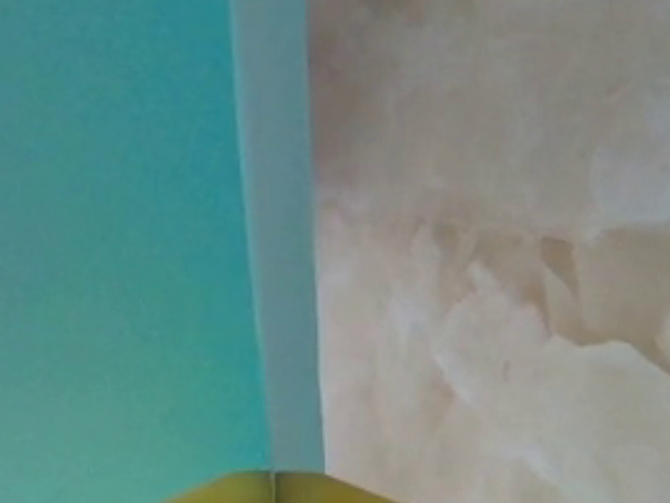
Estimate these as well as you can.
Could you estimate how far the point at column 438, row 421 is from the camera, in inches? 9.6 in.
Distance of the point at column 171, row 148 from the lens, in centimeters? 10.3 cm.
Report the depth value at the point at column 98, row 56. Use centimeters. 9.8 cm.
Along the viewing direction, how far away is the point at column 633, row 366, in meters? 0.198 m.
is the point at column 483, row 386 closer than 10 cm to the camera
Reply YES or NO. NO.
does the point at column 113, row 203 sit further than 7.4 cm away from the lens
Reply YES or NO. YES.
